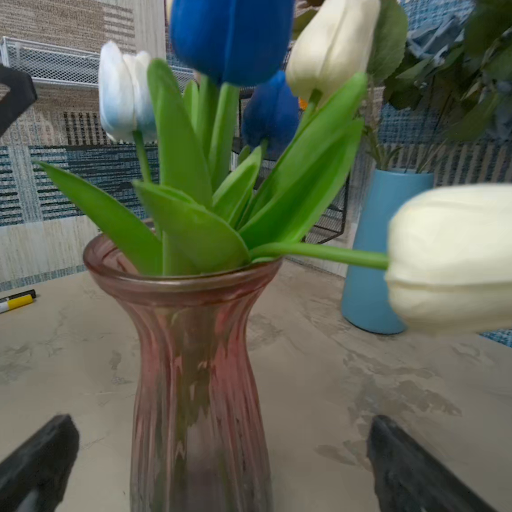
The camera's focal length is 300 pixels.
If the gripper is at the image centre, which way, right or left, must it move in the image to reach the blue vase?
Right

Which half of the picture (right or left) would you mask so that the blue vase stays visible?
Left

